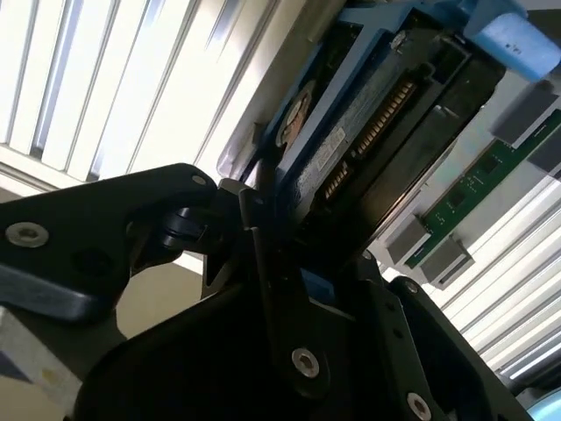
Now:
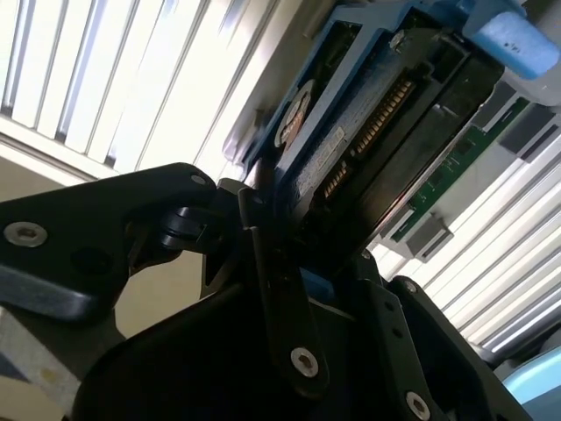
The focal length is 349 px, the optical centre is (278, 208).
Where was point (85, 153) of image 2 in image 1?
[64, 171]
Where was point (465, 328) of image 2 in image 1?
[482, 353]
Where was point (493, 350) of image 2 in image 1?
[511, 376]
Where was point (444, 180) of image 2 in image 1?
[466, 201]
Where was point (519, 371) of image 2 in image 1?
[541, 403]
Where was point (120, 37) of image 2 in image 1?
[100, 41]
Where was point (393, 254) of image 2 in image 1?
hidden
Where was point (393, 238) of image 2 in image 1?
[407, 263]
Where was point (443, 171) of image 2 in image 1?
[464, 191]
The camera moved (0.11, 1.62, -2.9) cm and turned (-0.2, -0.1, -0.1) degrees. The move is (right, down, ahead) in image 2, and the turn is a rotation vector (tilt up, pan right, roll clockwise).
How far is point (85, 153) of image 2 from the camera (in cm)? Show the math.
Same point in image 1: (64, 171)
Lens distortion: small
Corrected for the turn = (64, 171) rotated by (0.2, 0.1, 0.1) degrees = (65, 169)
Parallax in x = 65 - 85 = -20 px
Pixels from centre = 65 - 278 = -213 px
Depth = (focal length * move right - pixels from centre * move ahead) / parallax = (349 * 0.11 - (-213) * (-2.9)) / (-20) = (38.39 - 617.7) / (-20) = -579.31 / (-20) = 29.0 cm
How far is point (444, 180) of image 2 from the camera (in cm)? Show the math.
Same point in image 1: (466, 201)
Lens distortion: small
Corrected for the turn = (466, 201) rotated by (0.2, 0.1, 0.1) degrees = (467, 200)
Parallax in x = 467 - 444 = 23 px
Pixels from centre = 467 - 278 = 189 px
Depth = (focal length * move right - pixels from centre * move ahead) / parallax = (349 * 0.11 - 189 * (-2.9)) / 23 = (38.39 - (-548.1)) / 23 = 586.49 / 23 = 25.5 cm
